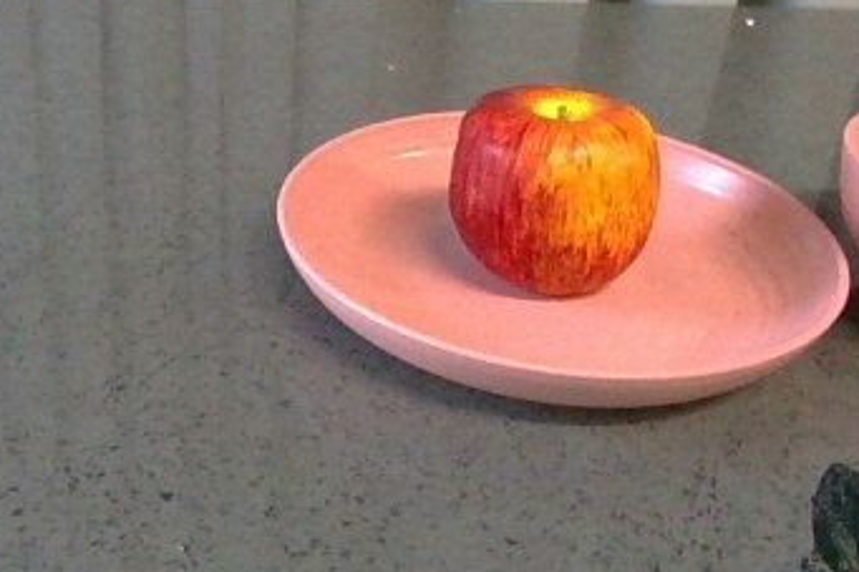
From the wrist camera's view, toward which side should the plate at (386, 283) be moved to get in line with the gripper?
left

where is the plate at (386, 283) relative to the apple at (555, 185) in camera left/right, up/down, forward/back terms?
left 0.049 m, then down 0.031 m, then forward 0.038 m

